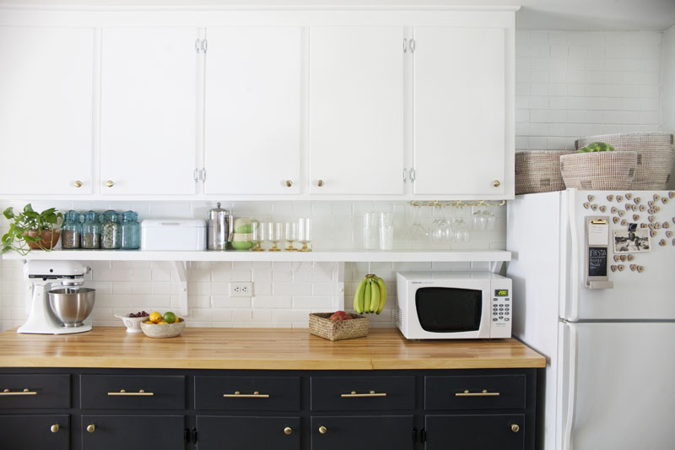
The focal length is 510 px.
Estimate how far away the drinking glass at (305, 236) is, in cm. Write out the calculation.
Edge pixels: (304, 218), (304, 251)
True size ≈ 17.2 cm
Size in the image = 251 - 218 = 33 px
Depth = focal length × true size / size in the image = 510 × 17.2 / 33 = 265.8 cm
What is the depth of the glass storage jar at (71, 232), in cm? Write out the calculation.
Edge pixels: (71, 210), (70, 249)
True size ≈ 21.1 cm
Size in the image = √((71 - 70)² + (249 - 210)²) = 39 px
Depth = focal length × true size / size in the image = 510 × 21.1 / 39 = 275.9 cm
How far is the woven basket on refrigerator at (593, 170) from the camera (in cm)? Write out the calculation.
Edge pixels: (560, 169), (636, 169)
True size ≈ 32.9 cm
Size in the image = 636 - 560 = 76 px
Depth = focal length × true size / size in the image = 510 × 32.9 / 76 = 220.8 cm
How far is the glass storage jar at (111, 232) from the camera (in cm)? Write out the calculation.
Edge pixels: (110, 209), (110, 249)
True size ≈ 21.2 cm
Size in the image = 249 - 209 = 40 px
Depth = focal length × true size / size in the image = 510 × 21.2 / 40 = 270.3 cm
